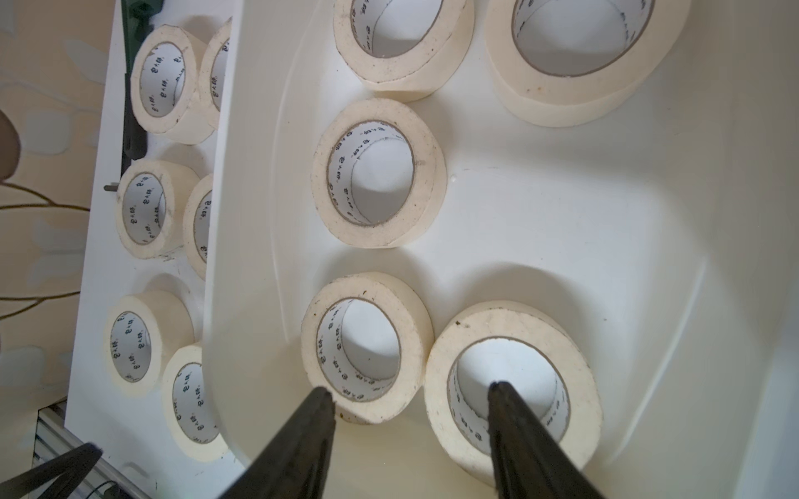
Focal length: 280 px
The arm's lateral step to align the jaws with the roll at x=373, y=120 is 1.1 in left.
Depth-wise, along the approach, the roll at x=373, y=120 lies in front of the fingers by 7.2 in.
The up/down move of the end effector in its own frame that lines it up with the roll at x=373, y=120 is 2.8 in up.
